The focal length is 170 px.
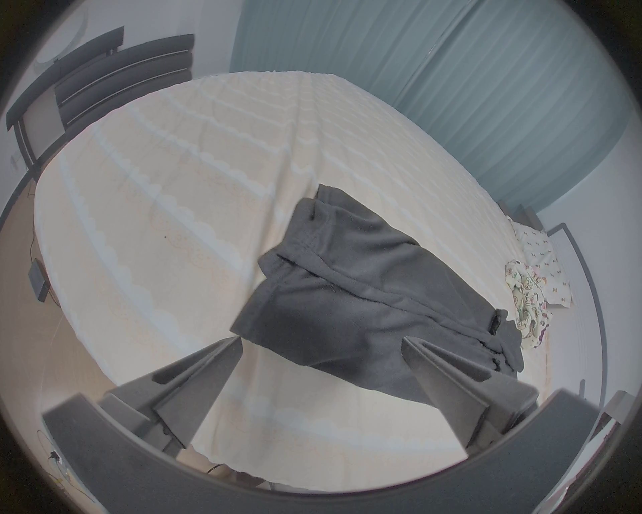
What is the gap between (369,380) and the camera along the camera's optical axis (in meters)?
0.131

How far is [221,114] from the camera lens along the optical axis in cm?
22.9

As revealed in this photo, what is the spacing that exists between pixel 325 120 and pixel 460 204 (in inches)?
18.20

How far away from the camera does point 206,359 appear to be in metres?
0.062

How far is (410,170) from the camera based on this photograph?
0.371 meters

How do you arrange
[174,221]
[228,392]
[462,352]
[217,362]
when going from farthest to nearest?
[462,352], [174,221], [228,392], [217,362]

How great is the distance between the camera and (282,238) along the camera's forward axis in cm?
16.2

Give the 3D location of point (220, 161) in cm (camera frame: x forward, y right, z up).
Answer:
(18.1, -12.4, 11.9)

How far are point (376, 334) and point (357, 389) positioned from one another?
0.170 feet

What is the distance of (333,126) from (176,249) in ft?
1.244

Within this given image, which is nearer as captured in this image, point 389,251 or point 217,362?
point 217,362

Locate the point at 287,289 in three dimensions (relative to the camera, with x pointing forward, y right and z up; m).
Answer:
(0.127, -0.024, -0.024)

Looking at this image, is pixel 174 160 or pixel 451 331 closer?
pixel 174 160

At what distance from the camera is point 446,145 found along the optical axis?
104.0 centimetres

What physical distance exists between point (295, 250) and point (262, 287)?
0.041m

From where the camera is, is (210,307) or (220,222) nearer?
(210,307)

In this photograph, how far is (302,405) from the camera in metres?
0.108

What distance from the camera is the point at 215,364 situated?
65 mm

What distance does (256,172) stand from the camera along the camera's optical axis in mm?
192

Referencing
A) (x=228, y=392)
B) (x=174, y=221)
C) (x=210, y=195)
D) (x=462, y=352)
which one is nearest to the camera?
(x=228, y=392)

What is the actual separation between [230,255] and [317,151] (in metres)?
0.214

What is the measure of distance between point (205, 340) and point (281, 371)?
0.200 ft

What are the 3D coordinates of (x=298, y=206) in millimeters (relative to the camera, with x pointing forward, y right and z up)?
(178, -22, 53)
